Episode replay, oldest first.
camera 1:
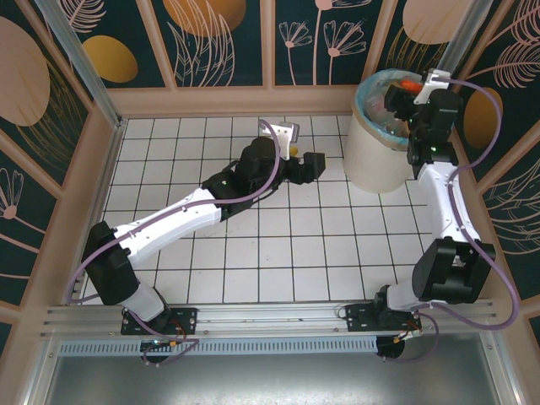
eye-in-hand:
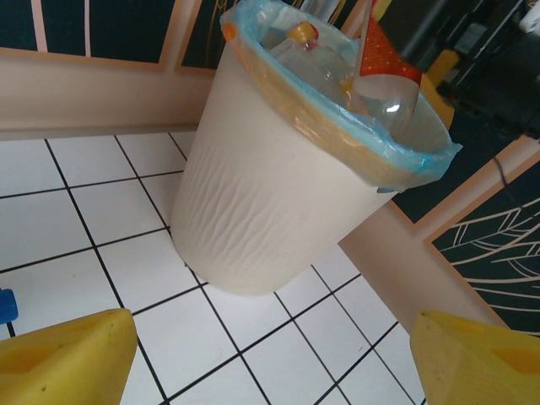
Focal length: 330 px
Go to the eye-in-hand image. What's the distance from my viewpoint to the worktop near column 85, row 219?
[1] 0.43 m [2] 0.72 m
1
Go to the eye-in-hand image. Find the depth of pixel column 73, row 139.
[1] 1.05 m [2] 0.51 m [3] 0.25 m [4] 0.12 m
2
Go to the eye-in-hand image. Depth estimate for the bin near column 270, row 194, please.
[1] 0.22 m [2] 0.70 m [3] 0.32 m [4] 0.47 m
3
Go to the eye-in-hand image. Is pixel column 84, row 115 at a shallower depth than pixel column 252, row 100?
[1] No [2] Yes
1
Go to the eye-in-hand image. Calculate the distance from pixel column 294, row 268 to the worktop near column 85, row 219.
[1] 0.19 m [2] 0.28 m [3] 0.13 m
2
